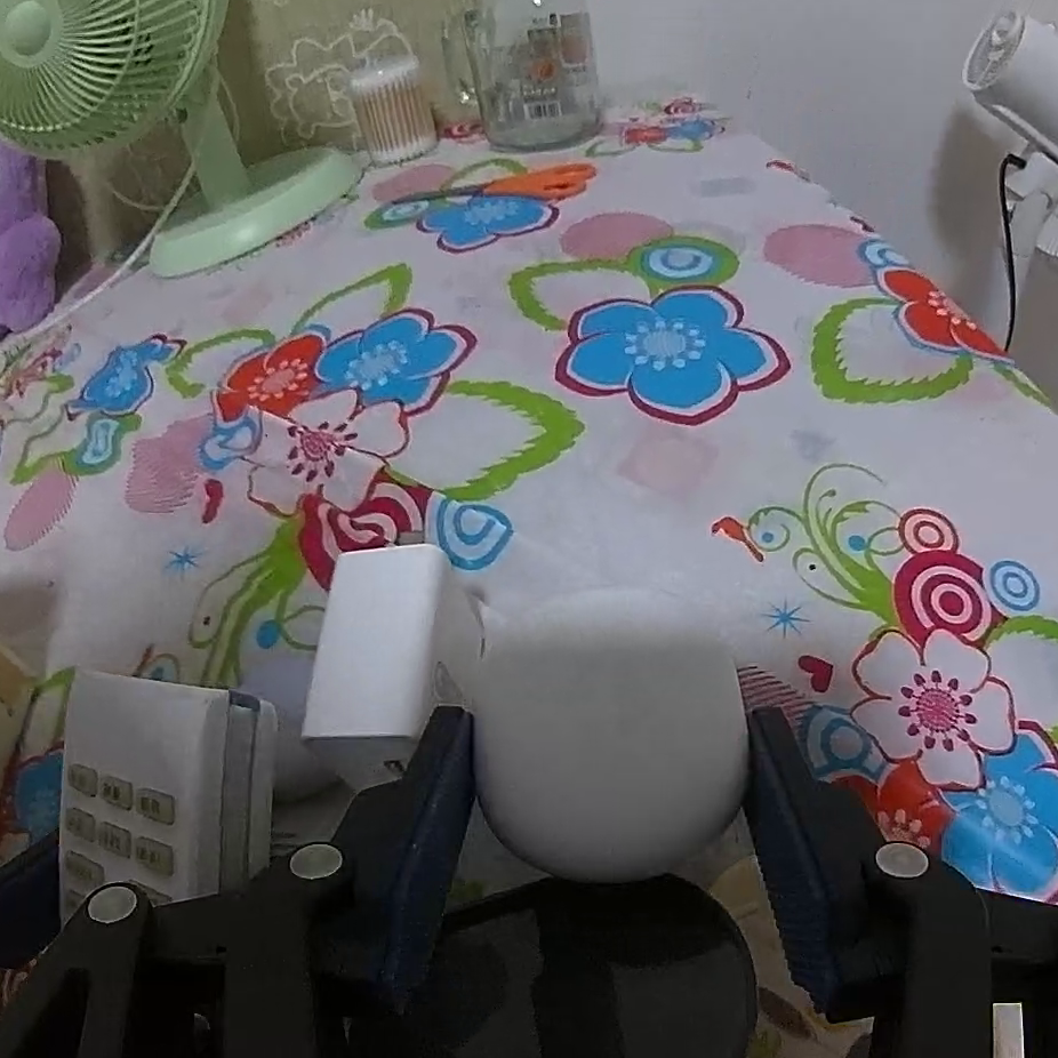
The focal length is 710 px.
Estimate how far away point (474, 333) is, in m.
0.268
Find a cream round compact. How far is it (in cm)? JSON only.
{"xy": [609, 712], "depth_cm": 11.0}
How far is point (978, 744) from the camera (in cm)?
14.0
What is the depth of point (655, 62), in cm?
49.6
